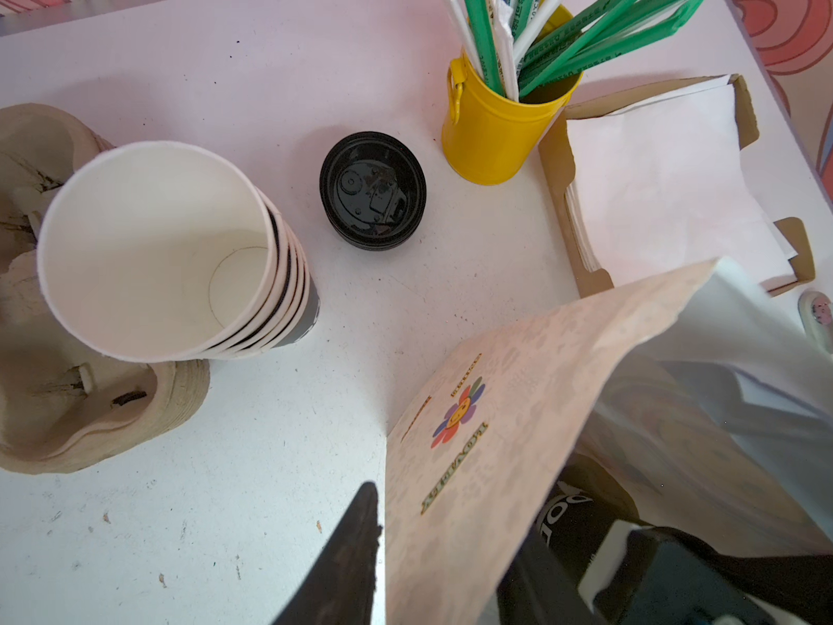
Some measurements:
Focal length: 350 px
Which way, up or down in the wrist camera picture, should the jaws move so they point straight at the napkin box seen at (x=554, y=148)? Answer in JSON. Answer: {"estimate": "up"}
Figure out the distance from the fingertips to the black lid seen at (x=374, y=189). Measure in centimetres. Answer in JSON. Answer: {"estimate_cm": 27.4}
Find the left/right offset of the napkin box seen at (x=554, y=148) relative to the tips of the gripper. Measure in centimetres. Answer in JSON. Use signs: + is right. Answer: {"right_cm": 12.2}
